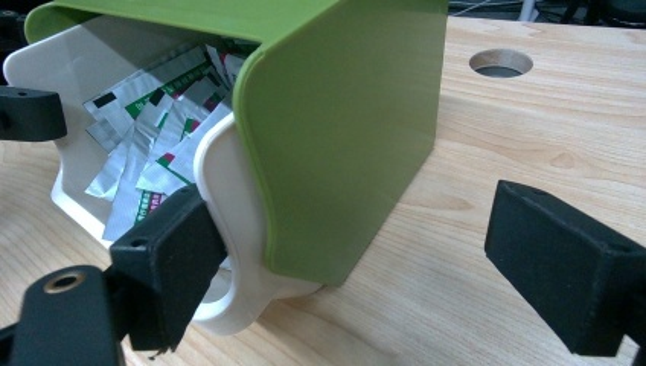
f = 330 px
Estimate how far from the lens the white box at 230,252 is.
~9.0 centimeters
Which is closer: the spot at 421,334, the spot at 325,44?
the spot at 325,44
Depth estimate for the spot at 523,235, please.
~8.1 centimeters
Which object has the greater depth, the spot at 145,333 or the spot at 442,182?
the spot at 442,182
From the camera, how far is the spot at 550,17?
~152.9 centimeters
